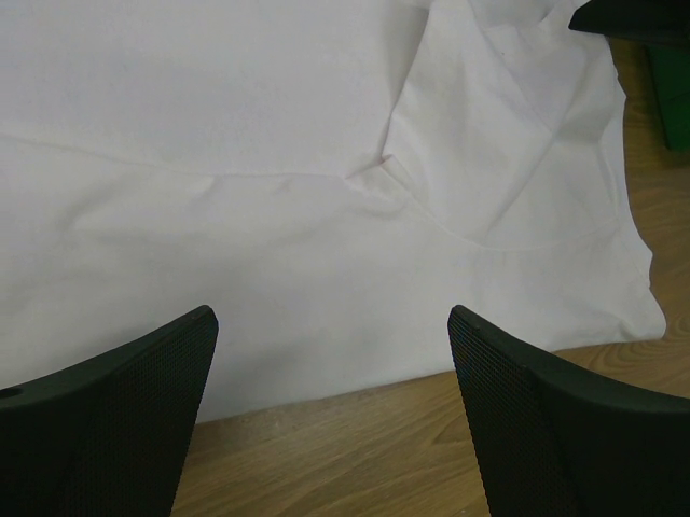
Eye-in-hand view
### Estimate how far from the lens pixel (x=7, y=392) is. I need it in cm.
7.8 cm

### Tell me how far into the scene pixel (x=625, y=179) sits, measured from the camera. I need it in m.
0.373 m

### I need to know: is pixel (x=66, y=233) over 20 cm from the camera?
no

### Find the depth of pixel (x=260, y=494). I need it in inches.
7.5 in

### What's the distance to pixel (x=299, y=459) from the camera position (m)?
0.202 m

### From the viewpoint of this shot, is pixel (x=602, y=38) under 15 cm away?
no

